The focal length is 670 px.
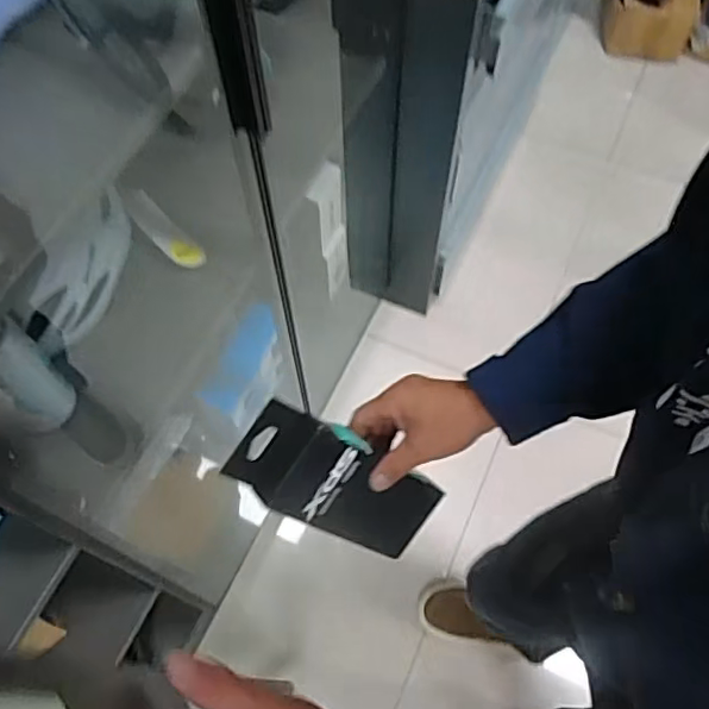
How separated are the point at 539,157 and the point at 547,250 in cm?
29.6

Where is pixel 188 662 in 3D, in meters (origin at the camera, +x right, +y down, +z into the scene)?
(-0.096, 0.177, 0.385)

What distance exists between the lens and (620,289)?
54.9cm

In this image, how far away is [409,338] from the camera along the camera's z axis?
5.148 ft

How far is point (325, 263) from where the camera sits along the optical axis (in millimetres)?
1396

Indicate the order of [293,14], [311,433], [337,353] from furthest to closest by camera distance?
[337,353] > [293,14] > [311,433]

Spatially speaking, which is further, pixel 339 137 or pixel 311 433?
pixel 339 137

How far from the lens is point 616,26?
181.8 centimetres

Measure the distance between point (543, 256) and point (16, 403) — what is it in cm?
132.9

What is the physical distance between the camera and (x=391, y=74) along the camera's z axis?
1029 millimetres

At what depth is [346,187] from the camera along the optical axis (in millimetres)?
1290

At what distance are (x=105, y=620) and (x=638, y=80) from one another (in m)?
1.828

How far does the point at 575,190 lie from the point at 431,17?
3.052ft

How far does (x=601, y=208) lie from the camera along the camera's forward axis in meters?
1.707

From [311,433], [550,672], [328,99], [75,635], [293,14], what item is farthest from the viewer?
[550,672]

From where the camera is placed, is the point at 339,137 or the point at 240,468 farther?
the point at 339,137

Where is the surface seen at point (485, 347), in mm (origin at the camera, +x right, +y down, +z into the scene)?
(308, -15, 1564)

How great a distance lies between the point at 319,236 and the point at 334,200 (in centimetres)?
9.5

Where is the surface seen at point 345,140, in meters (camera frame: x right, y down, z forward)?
(-0.016, -0.376, 1.178)

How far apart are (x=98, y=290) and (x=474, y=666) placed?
988 mm

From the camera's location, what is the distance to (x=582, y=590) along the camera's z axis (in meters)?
0.569

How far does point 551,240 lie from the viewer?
5.546 ft

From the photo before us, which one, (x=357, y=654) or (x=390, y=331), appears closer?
(x=357, y=654)
